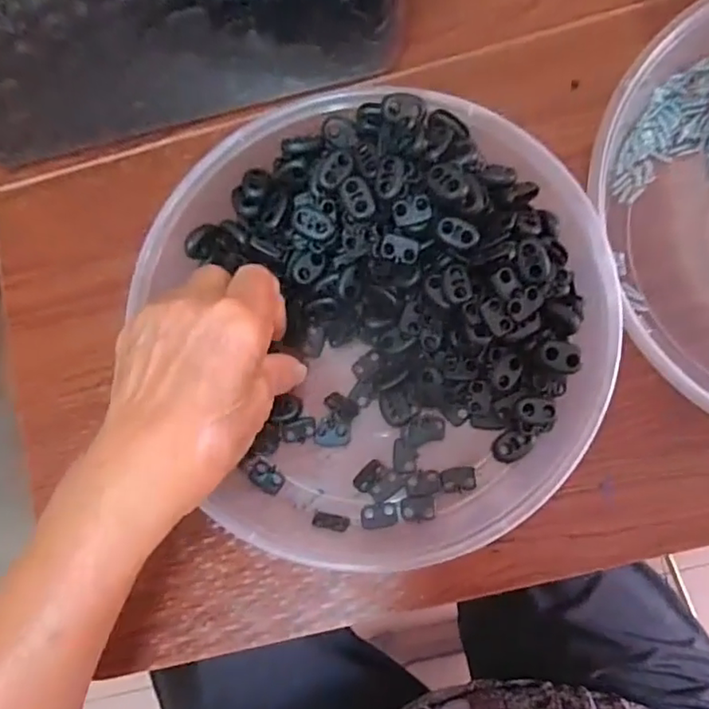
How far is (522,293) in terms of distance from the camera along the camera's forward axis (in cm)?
27.7

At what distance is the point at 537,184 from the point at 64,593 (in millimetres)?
269

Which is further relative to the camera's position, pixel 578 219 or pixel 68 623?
pixel 578 219

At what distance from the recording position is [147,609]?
303 millimetres

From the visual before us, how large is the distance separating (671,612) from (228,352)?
33.8cm

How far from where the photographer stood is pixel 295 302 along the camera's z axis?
0.31m

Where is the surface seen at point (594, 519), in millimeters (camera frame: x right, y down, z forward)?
(121, 83, 278)

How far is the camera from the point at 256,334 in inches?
9.64

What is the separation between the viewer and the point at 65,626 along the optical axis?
208mm

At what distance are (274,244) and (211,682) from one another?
282 millimetres

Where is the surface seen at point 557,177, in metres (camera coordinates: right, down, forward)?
(0.096, -0.082, 0.283)

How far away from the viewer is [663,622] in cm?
35.0

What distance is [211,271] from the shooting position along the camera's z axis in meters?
0.28

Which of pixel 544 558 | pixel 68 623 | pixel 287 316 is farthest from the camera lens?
pixel 287 316

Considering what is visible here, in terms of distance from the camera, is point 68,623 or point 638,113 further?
point 638,113

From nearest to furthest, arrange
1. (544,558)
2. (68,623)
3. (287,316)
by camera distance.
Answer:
1. (68,623)
2. (544,558)
3. (287,316)

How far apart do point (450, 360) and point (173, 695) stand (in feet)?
0.97

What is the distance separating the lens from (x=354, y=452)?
0.30 metres

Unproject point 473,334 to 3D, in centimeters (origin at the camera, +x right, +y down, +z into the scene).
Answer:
(5.7, -0.9, 27.9)

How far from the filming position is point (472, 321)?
0.915 feet

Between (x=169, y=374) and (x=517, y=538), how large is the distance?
180 millimetres

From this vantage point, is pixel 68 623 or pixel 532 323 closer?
pixel 68 623

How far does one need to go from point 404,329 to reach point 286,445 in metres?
0.09
